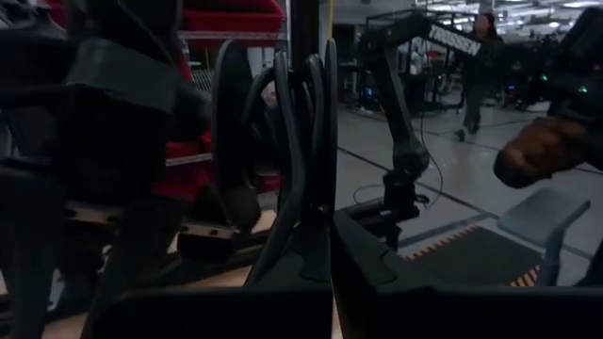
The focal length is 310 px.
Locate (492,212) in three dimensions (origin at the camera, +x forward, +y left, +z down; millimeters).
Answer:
(2173, -1356, 290)

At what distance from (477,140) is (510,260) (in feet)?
8.82

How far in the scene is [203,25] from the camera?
1522 millimetres

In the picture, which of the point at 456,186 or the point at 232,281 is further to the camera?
the point at 456,186

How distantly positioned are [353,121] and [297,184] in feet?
16.85

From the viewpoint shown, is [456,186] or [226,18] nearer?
[226,18]

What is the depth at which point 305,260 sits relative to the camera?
69mm

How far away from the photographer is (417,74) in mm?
4695

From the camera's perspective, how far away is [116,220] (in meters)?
0.17

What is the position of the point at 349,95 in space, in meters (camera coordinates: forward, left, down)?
(5.406, -0.809, -1.354)

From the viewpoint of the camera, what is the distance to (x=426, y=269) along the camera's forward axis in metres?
1.61

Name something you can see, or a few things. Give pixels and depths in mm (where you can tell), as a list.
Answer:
- cord [297, 174]
- table [542, 217]: 606 mm

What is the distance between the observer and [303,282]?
5.9 centimetres

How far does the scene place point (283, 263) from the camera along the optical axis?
6.7 cm

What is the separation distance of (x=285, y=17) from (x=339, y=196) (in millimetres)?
1373

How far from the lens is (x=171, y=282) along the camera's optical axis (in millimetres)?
479

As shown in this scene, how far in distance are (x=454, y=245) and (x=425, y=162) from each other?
4.681ft

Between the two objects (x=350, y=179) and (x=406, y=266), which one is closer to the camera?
(x=406, y=266)
